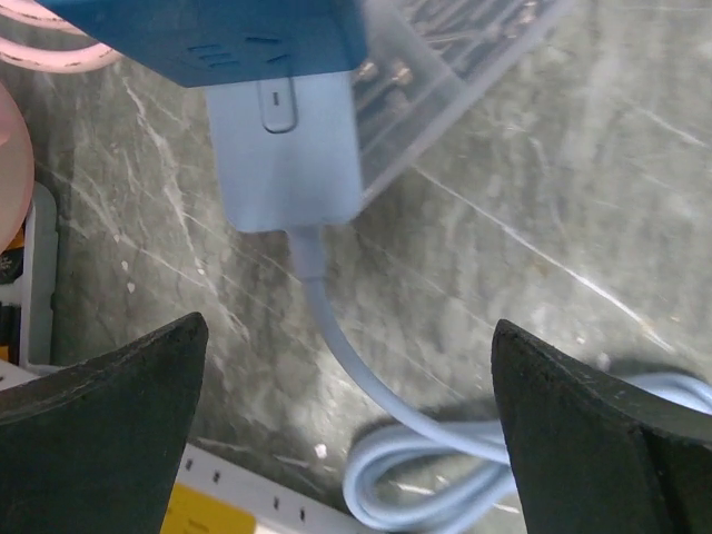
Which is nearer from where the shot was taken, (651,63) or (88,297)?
(651,63)

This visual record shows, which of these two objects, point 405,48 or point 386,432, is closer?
point 405,48

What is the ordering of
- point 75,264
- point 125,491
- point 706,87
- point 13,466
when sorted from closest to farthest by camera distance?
point 13,466, point 125,491, point 706,87, point 75,264

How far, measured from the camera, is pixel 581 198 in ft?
0.70

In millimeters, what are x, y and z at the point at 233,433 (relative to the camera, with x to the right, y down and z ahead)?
(-61, 83, 239)

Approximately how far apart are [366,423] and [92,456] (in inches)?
6.35

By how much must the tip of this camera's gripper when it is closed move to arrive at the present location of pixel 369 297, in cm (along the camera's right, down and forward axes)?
(0.9, -0.4, 7.6)

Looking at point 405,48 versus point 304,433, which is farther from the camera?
point 304,433

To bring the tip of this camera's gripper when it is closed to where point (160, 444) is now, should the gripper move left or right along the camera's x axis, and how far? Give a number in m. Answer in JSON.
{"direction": "left", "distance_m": 0.045}

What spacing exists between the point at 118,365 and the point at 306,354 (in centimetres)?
13.6

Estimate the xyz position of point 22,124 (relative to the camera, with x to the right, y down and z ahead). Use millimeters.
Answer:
(-132, -57, 192)

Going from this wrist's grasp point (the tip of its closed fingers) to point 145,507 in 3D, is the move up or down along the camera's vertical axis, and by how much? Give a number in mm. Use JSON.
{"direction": "down", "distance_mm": 36}

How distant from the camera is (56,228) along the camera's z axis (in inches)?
9.06

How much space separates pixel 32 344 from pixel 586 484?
23.0 centimetres

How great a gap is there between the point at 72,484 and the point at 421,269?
0.538ft

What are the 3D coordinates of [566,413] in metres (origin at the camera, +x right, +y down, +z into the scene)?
(0.041, 0.028, 0.091)

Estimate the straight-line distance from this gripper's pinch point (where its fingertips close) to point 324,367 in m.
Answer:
0.09

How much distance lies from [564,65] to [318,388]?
0.605 feet

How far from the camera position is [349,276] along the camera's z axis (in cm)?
22.4

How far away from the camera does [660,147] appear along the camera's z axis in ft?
0.68

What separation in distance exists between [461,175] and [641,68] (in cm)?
8.9

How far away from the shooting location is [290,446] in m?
0.24

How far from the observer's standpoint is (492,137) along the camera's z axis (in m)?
0.21

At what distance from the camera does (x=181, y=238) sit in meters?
0.23

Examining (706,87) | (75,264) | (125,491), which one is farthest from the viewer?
(75,264)

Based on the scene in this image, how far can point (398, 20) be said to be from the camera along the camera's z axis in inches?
8.15

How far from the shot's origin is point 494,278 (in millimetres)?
220
